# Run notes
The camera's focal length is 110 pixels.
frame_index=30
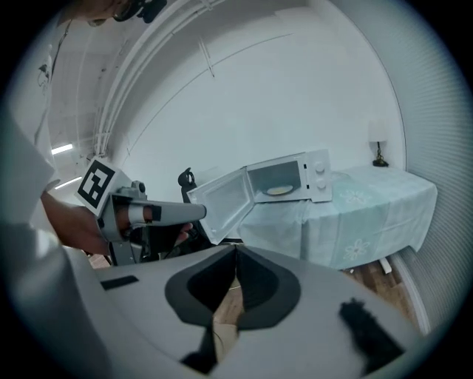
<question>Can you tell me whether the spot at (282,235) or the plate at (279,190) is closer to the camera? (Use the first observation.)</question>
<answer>spot at (282,235)</answer>
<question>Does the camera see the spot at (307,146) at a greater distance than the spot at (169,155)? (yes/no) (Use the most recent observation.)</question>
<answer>No</answer>
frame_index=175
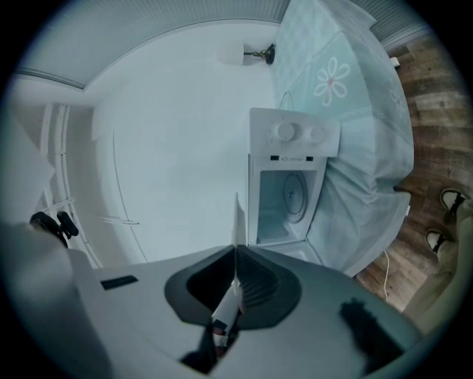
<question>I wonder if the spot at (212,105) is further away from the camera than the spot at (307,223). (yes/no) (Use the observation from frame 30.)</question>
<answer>Yes</answer>
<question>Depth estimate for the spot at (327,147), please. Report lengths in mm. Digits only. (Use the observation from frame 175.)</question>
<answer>222</answer>
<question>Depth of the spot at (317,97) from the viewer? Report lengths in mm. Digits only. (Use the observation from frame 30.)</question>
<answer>622</answer>
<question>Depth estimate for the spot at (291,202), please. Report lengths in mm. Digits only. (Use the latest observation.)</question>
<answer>450</answer>
